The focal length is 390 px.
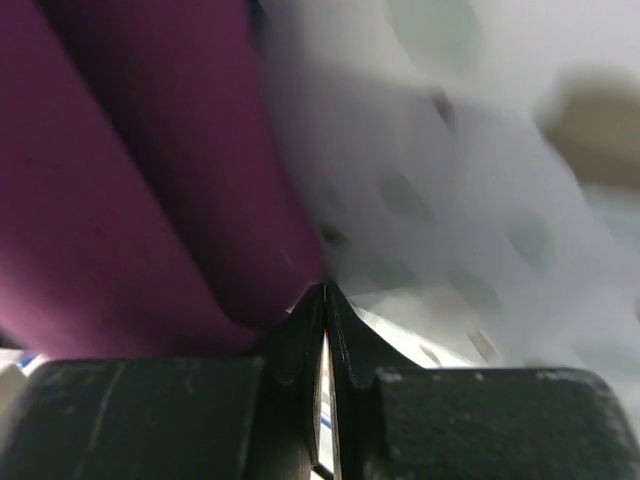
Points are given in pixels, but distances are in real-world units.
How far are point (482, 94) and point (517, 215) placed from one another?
2.4 cm

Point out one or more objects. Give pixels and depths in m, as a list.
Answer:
- plum-purple cloth [131, 200]: 0.077 m

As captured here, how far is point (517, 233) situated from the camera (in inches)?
2.98

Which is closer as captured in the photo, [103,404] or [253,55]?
[103,404]

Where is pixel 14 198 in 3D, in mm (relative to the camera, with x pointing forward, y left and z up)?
(62, 50, 8)

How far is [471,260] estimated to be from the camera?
0.09 m

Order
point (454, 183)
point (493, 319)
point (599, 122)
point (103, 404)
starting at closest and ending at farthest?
point (103, 404) < point (599, 122) < point (454, 183) < point (493, 319)

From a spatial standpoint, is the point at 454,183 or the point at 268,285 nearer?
the point at 454,183

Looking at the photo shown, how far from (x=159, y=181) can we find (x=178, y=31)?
0.03 metres

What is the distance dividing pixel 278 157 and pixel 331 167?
17 millimetres

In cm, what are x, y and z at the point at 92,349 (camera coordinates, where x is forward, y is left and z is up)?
(8.0, 4.9, -2.1)

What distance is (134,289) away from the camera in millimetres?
80

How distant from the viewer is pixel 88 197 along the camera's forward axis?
70mm

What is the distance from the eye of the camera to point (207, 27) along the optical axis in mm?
75

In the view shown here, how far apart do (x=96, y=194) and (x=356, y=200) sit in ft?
0.19

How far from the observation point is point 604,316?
0.08 meters

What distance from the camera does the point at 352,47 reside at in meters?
0.07

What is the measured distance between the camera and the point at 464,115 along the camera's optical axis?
0.07m
